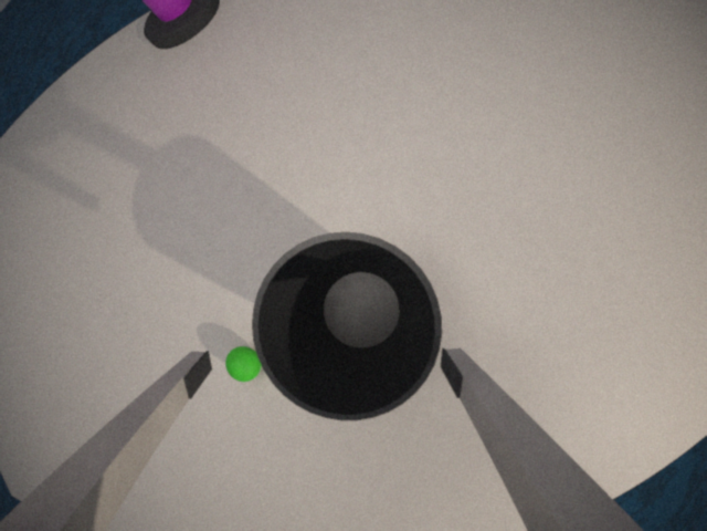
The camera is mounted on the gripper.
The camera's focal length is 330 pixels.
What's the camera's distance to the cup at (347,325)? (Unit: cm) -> 22.1 centimetres
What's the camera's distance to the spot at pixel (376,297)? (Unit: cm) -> 22.0 centimetres
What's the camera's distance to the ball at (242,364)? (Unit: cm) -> 20.7 centimetres
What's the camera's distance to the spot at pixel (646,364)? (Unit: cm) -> 19.5 centimetres
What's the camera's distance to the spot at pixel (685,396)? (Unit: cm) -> 18.6 centimetres
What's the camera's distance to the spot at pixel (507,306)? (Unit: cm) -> 21.3 centimetres
